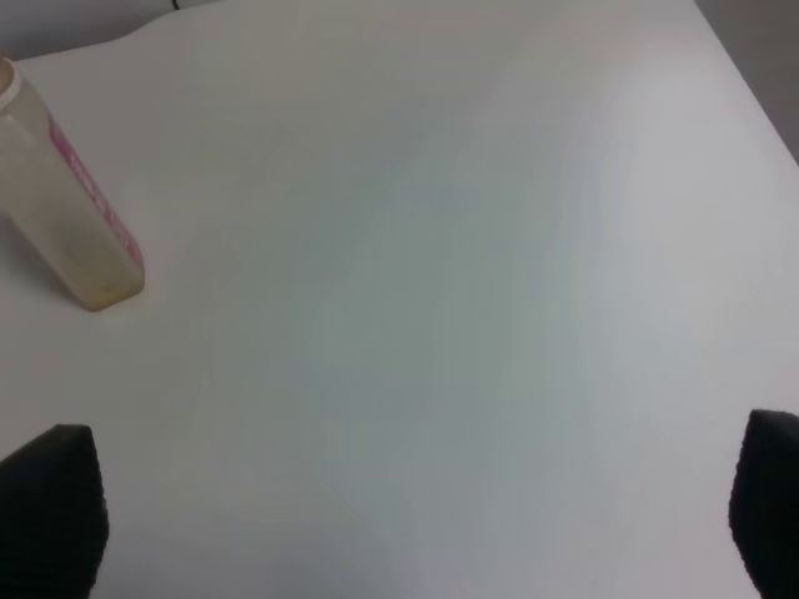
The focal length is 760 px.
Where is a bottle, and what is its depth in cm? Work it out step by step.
Position in the image: (51, 196)
Edge pixels: (9, 214), (83, 165)
Size in pixels = √((83 - 9)² + (214 - 165)²) = 89 px
Physical size ≈ 4.2 cm
Distance from the camera = focal length × physical size / size in pixels = 760 × 4.2 / 89 = 35.9 cm
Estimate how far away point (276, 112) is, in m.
0.531
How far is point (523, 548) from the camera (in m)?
0.328
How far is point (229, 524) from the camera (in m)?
0.348
